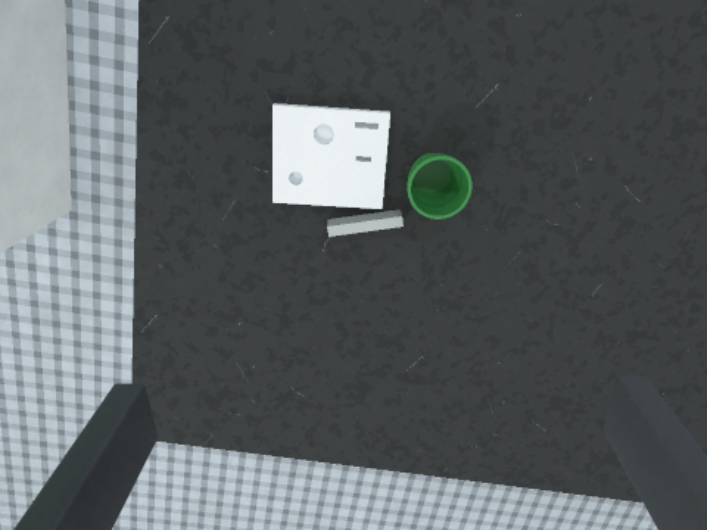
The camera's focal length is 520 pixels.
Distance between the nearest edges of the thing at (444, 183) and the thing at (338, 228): 0.7 inches
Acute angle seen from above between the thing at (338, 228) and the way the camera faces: 82°
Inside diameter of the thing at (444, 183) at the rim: 1.7 inches
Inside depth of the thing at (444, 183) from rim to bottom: 1.7 inches
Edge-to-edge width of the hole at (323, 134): 0.6 inches
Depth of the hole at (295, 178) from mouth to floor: 0.3 inches
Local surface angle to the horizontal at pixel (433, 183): 1°
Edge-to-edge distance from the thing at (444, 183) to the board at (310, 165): 0.8 inches
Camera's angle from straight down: 23°
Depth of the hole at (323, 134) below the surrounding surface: 0.2 inches
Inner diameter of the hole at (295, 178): 0.5 inches
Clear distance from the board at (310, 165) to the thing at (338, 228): 0.2 inches
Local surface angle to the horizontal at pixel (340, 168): 0°
